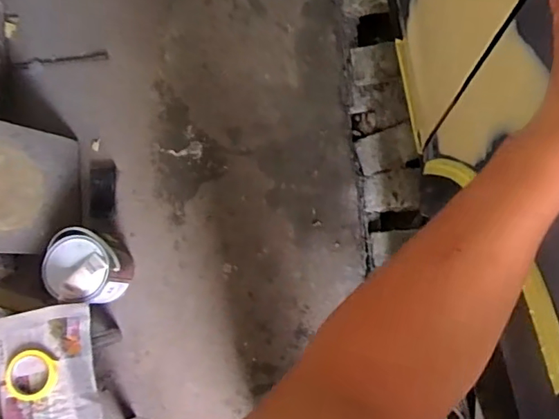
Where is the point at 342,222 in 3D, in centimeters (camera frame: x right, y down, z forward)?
(17.4, 3.5, 139.6)

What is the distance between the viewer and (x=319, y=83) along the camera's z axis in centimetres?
147.0

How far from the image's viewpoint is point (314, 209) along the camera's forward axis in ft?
4.56

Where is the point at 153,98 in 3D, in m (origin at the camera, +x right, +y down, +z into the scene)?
(-0.364, -0.321, 1.503)

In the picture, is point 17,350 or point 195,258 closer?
point 17,350

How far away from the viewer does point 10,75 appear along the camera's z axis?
153.7 centimetres

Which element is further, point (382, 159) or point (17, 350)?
point (382, 159)

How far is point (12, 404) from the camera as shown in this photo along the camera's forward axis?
1094mm

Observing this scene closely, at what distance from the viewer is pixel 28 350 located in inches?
43.39

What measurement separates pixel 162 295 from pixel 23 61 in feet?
2.73

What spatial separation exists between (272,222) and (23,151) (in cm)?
65.1

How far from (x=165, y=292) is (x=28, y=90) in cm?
74.8

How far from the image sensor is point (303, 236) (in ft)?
4.57

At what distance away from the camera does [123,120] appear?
4.996 ft

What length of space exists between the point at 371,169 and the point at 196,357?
701 millimetres

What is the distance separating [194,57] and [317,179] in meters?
0.53

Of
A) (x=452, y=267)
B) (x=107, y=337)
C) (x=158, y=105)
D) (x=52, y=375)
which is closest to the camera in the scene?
(x=452, y=267)

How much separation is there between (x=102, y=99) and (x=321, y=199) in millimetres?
761

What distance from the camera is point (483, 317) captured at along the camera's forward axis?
304 mm

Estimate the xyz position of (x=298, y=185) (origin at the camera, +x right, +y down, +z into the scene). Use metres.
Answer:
(0.053, -0.065, 1.399)

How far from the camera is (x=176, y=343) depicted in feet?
4.50

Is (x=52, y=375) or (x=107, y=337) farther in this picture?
(x=107, y=337)

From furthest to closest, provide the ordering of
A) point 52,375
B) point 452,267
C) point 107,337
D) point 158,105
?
point 158,105 → point 107,337 → point 52,375 → point 452,267
